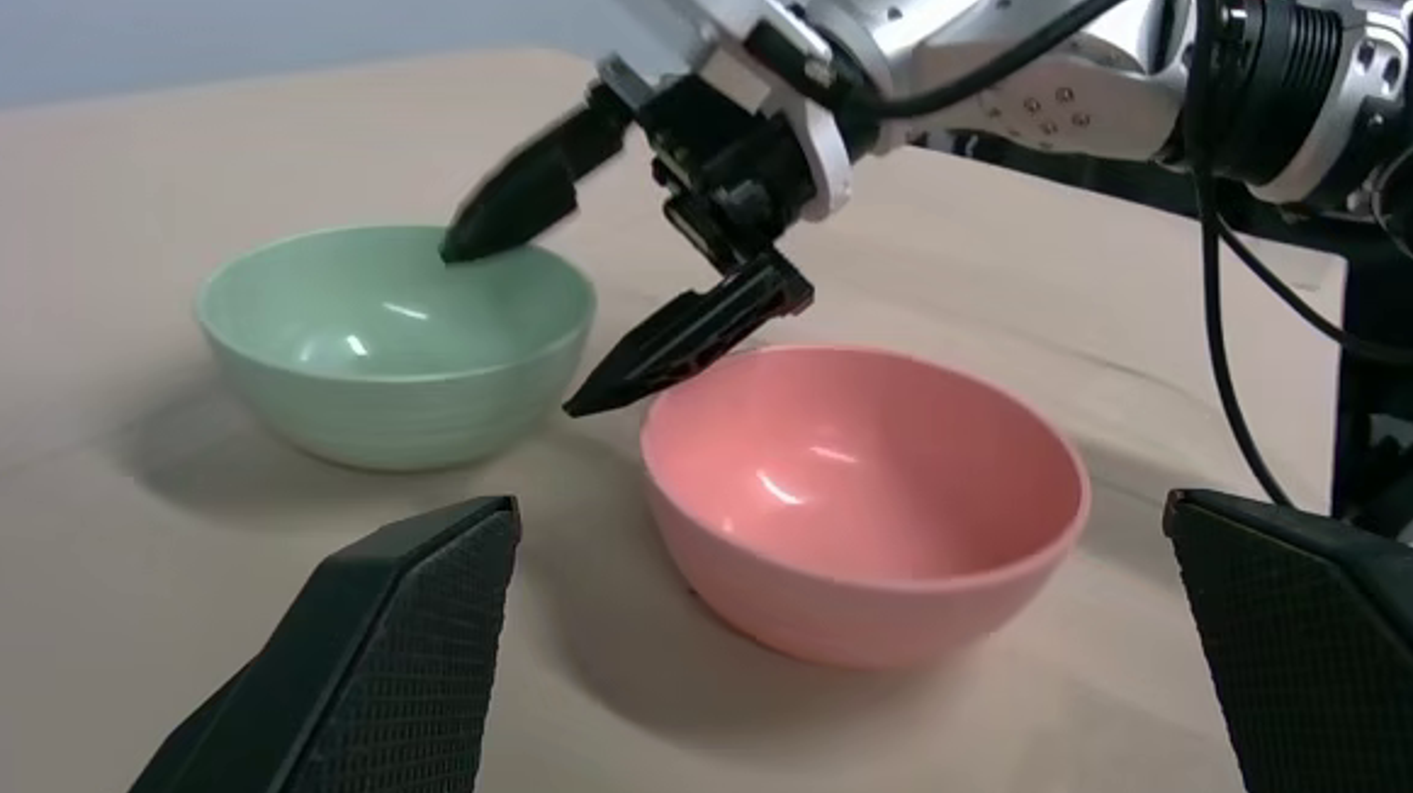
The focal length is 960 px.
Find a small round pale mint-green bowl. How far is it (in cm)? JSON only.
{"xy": [385, 358], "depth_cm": 37.5}
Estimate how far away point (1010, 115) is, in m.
0.319
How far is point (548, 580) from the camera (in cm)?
29.5
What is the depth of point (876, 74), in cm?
29.9
